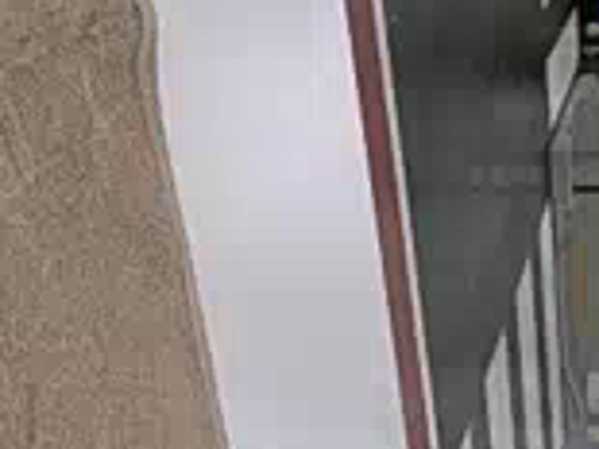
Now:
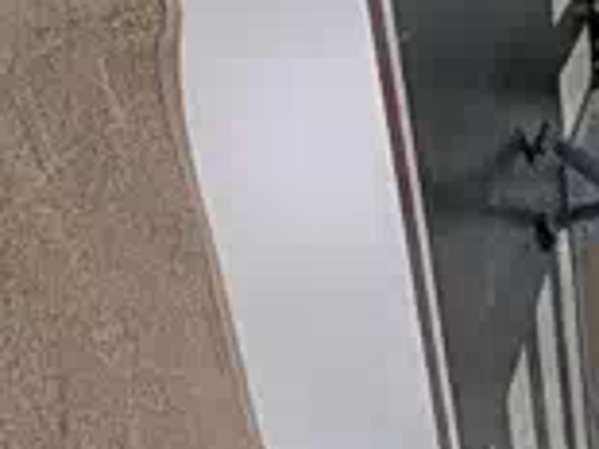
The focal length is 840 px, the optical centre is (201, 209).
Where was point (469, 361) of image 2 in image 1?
[447, 346]
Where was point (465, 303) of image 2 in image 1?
[445, 288]
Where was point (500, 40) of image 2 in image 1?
[488, 25]
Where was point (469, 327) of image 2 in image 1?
[449, 311]
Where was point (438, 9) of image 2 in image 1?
out of view
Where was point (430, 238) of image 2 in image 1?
[412, 222]
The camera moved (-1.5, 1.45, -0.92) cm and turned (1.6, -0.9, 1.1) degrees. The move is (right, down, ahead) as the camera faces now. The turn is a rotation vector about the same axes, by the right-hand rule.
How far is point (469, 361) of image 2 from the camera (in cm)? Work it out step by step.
Match in image 1: (447, 346)
Lens distortion: small
Corrected for the turn = (447, 346) rotated by (-1.6, 0.9, -1.1) degrees = (465, 366)
Parallax in y = 366 - 361 = 5 px, too small to triangulate
Depth by eye ≈ 331.3 cm
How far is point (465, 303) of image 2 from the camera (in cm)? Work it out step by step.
Match in image 1: (445, 288)
Lens distortion: small
Corrected for the turn = (445, 288) rotated by (-1.6, 0.9, -1.1) degrees = (462, 307)
Parallax in y = 307 - 303 = 4 px, too small to triangulate
Depth by eye ≈ 326.5 cm
